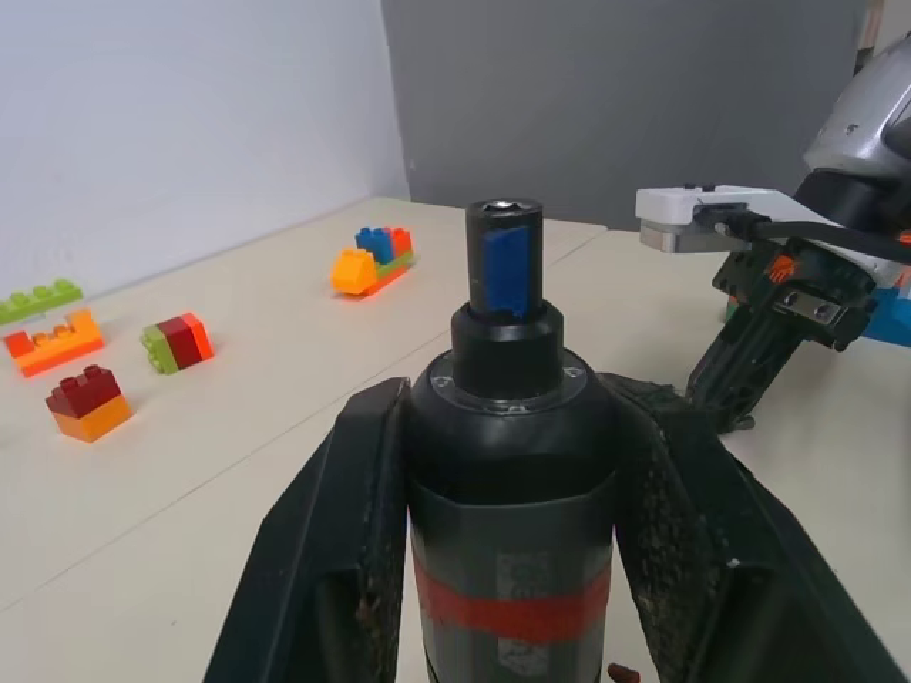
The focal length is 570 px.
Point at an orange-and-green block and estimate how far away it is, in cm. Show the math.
Position in the image: (380, 259)
Edge pixels: (372, 229), (372, 292)
Apparent size = 292 - 229 = 63 px
Real size ~ 6.1 cm
Depth = focal length * real size / apparent size = 570 * 6.1 / 63 = 55.2 cm
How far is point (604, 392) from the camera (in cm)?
8.3
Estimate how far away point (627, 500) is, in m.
0.080
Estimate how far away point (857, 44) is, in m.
0.529
